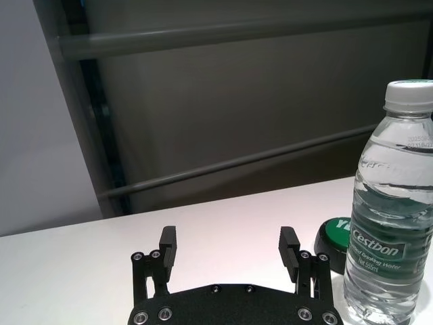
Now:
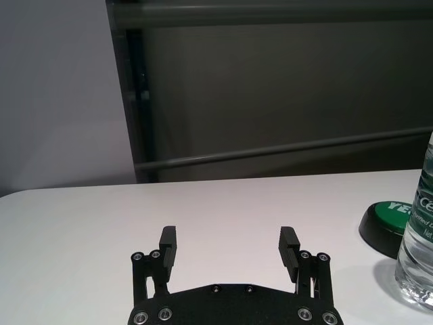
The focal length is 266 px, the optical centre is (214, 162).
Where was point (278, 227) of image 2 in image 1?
[240, 251]
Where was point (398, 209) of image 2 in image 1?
[345, 227]
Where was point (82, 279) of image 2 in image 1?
out of view
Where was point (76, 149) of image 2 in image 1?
[33, 187]
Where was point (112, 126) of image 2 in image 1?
[70, 160]
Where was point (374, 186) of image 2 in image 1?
[328, 197]
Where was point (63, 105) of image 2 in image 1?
[15, 144]
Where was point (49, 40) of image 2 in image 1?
out of view
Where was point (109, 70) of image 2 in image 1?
[60, 105]
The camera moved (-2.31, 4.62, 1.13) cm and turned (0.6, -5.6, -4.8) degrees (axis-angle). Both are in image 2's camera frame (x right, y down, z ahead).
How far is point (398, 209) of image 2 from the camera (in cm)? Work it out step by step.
Same point in image 1: (345, 227)
Lens distortion: small
Corrected for the turn = (345, 227) rotated by (-0.6, 5.6, 4.8) degrees = (373, 246)
Disparity in y = 246 − 209 = 37 px
Pixels from centre = 246 − 162 = 84 px
Depth = (focal length × move down − pixels from centre × move ahead) ÷ disparity = (266 × 4.62 − 84 × 1.13) ÷ 37 = (1228.92 − 94.92) ÷ 37 = 1134 ÷ 37 = 30.6 cm
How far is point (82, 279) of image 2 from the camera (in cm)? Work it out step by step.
Same point in image 1: out of view, so can't triangulate
Depth ≈ 28.0 cm
